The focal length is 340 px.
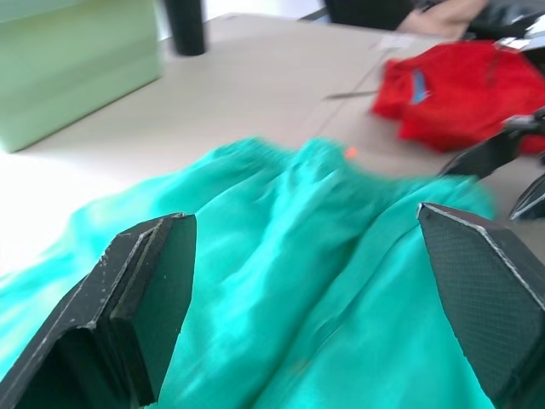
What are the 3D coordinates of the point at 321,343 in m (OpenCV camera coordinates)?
(0.023, 0.066, 0.156)

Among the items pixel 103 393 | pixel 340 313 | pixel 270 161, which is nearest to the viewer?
pixel 103 393

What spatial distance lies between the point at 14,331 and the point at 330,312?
0.177 meters

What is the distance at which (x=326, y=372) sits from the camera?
0.144 meters

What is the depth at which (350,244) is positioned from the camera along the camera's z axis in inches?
7.83

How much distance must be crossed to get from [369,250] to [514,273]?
0.438 ft

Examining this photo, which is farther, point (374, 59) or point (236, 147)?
point (374, 59)

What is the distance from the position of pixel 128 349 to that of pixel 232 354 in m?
0.087

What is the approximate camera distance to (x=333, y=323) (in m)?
0.162

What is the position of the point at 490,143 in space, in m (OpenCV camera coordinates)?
(0.171, -0.046, 0.261)

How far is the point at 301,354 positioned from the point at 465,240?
0.334 feet

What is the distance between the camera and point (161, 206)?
0.204 meters

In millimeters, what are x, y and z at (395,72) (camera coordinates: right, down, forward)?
(169, -178, 459)

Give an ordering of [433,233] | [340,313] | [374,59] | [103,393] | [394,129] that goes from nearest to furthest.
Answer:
[103,393] → [433,233] → [340,313] → [394,129] → [374,59]

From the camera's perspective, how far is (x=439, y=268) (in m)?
0.088

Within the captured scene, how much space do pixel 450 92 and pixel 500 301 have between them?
0.409 m

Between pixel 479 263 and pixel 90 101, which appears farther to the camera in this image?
pixel 90 101

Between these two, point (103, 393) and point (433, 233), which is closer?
point (103, 393)

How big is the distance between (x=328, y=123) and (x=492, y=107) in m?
0.185

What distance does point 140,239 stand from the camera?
72 millimetres

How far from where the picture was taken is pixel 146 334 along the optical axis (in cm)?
6.2

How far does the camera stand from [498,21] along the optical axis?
0.951 meters

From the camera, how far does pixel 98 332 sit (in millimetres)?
56
